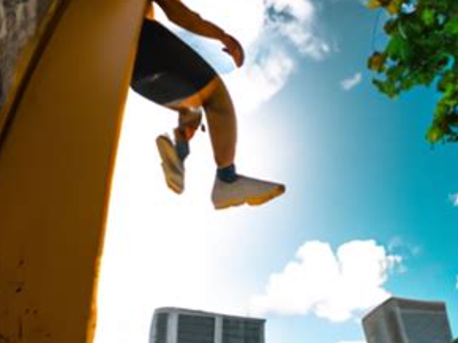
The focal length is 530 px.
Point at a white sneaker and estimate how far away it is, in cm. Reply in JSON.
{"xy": [244, 192], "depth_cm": 230.9}
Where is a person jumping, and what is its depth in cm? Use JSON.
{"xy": [191, 84], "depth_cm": 200.2}
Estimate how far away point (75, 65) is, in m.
1.28
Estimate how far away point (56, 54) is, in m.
1.31
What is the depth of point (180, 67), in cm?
195.4
